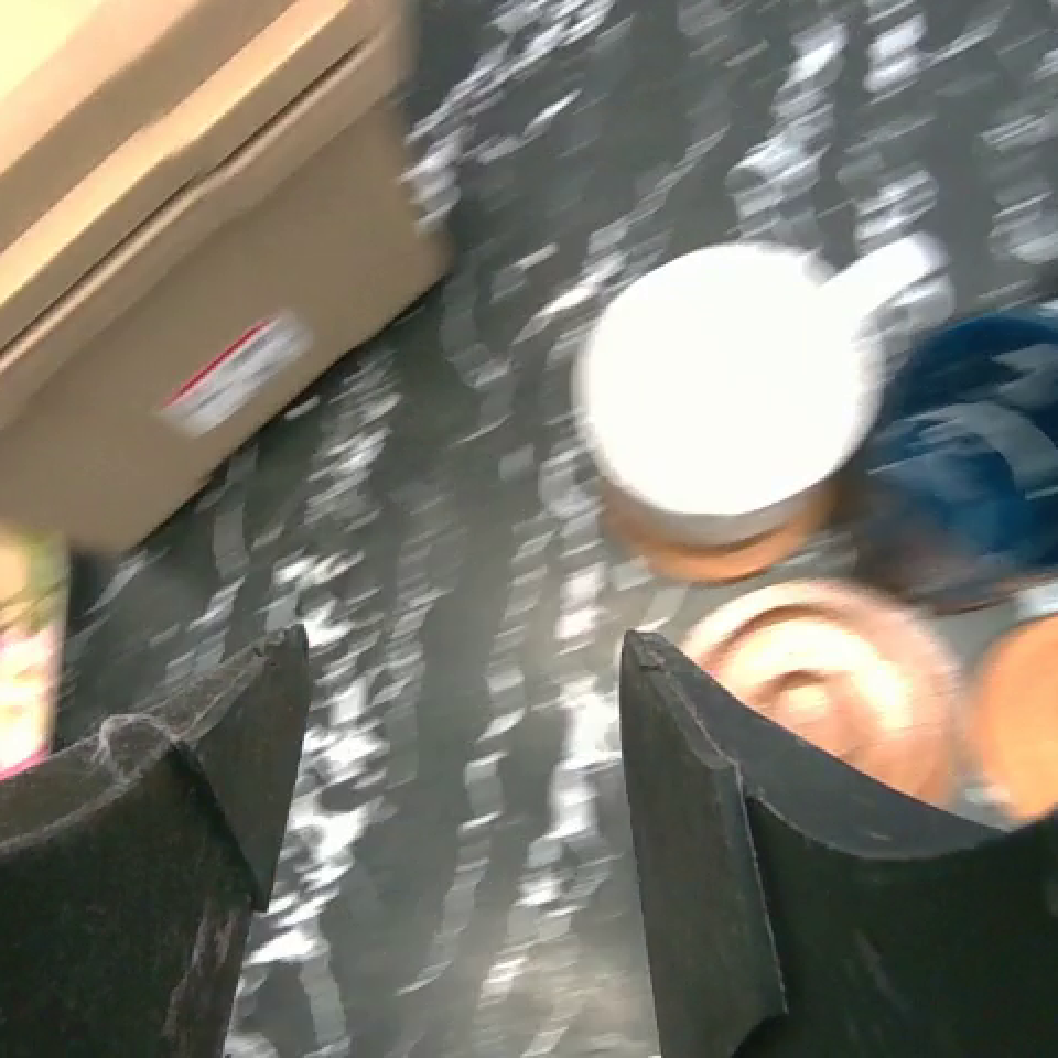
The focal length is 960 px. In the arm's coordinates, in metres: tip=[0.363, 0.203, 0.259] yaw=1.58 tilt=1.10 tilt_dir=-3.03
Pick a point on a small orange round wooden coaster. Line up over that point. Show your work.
Small orange round wooden coaster: pixel (691, 563)
Spot straight below the gripper: (609, 709)
Gap right in the picture: about 0.036 m
Gap up in the picture: about 0.058 m
Picture right, in the arm's axes = (cos(yaw), sin(yaw)) = (cos(1.58), sin(1.58)) = (-0.009, 1.000)
Picture up, in the arm's axes = (-sin(yaw), cos(yaw)) = (-1.000, -0.009)
Move = gap right * picture right + gap up * picture up = 0.036 * (-0.009, 1.000) + 0.058 * (-1.000, -0.009) = (-0.058, 0.035) m
Target = tip + move = (0.363, 0.203) + (-0.058, 0.035) = (0.305, 0.238) m
Length of the move = sqrt((-0.058)^2 + 0.035^2) = 0.068 m
Lined up before the move (within 0.02 m)? 0.068 >= 0.02, so no
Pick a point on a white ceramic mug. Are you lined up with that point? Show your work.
White ceramic mug: pixel (730, 362)
Spot straight below the gripper: (609, 709)
Gap right in the picture: about 0.052 m
Gap up in the picture: about 0.105 m
Picture right, in the arm's axes = (cos(yaw), sin(yaw)) = (cos(1.58), sin(1.58)) = (-0.009, 1.000)
Picture up, in the arm's axes = (-sin(yaw), cos(yaw)) = (-1.000, -0.009)
Move = gap right * picture right + gap up * picture up = 0.052 * (-0.009, 1.000) + 0.105 * (-1.000, -0.009) = (-0.105, 0.051) m
Target = tip + move = (0.363, 0.203) + (-0.105, 0.051) = (0.258, 0.254) m
Length of the move = sqrt((-0.105)^2 + 0.051^2) = 0.117 m
Lined up (within 0.02 m)? 0.117 >= 0.02, so no
